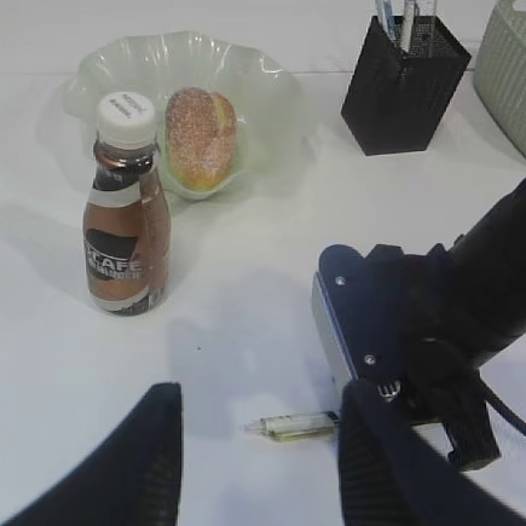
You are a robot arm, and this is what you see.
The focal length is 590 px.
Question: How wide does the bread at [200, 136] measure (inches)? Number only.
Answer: 2.4

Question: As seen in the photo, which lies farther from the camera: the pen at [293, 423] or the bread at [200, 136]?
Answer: bread

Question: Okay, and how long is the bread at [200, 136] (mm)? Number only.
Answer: 89

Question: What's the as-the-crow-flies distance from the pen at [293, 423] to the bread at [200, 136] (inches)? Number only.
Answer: 9.6

